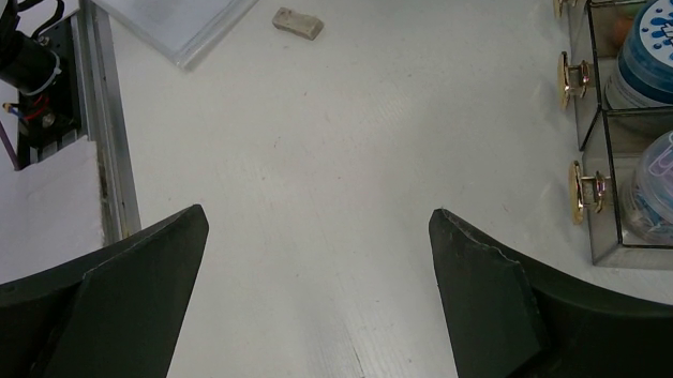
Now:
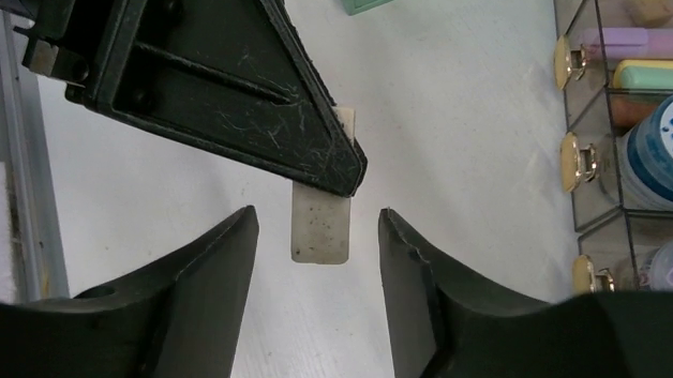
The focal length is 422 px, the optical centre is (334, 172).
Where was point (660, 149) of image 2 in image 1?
[639, 49]
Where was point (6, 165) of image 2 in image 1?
[97, 144]
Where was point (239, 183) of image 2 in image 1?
[272, 138]
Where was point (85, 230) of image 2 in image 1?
[153, 187]
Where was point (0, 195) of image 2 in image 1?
[93, 165]
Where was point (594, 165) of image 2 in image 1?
[584, 79]
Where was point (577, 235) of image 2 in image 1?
[580, 153]
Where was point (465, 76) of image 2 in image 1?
[472, 23]
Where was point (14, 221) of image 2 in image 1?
[103, 185]
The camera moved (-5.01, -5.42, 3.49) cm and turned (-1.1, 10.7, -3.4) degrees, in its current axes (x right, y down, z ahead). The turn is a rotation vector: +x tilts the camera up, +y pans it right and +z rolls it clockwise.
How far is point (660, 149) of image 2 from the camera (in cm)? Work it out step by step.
Match in image 1: (639, 49)
Lens distortion: small
Without the rotation = (639, 49) rotated by (1.1, -10.7, 3.4) degrees = (539, 68)
Disparity in x = 539 − 660 = -121 px
Pixels from centre = 539 − 334 = 205 px
Depth = (focal length × move right − pixels from centre × move ahead) ÷ disparity = (422 × (-5.01) − 205 × 3.49) ÷ (-121) = (-2114.22 − 715.45) ÷ (-121) = -2829.67 ÷ (-121) = 23.4 cm
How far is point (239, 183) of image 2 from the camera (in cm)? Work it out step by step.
Match in image 1: (272, 138)
Lens distortion: small
Without the rotation = (272, 138) rotated by (1.1, -10.7, 3.4) degrees = (191, 122)
Disparity in y = 122 − 183 = -61 px
Pixels from centre = 122 − 172 = -50 px
Depth = (focal length × move down − pixels from centre × move ahead) ÷ disparity = (422 × (-5.42) − (-50) × 3.49) ÷ (-61) = (-2287.24 − (-174.5)) ÷ (-61) = -2112.74 ÷ (-61) = 34.6 cm
